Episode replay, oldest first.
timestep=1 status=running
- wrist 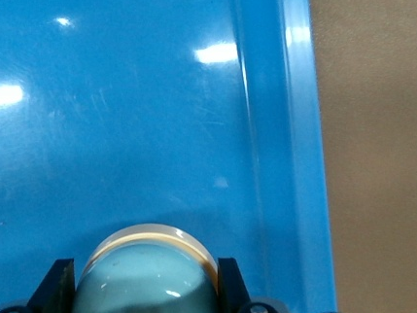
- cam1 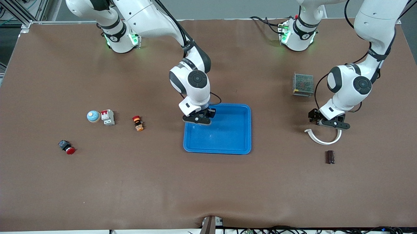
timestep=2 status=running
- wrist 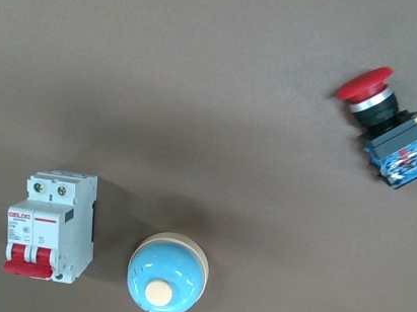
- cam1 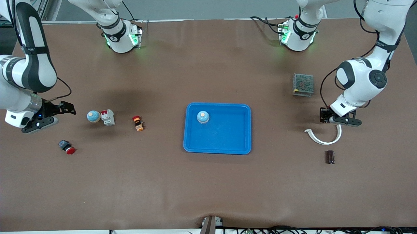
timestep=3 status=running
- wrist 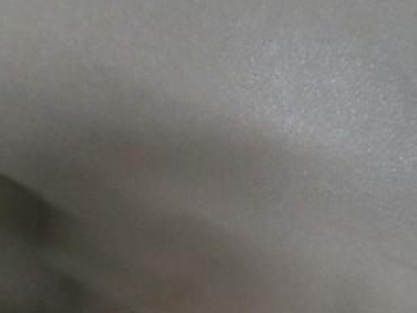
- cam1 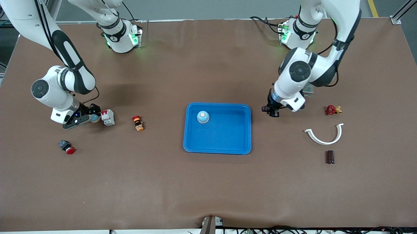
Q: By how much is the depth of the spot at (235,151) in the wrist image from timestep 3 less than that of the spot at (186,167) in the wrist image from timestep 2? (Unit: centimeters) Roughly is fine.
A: 16 cm.
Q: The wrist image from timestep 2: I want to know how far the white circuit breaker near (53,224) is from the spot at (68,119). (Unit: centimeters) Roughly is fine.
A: 9 cm.
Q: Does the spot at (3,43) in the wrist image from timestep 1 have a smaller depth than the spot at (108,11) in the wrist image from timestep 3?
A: Nope.
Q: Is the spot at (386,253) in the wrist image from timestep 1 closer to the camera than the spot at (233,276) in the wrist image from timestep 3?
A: Nope.
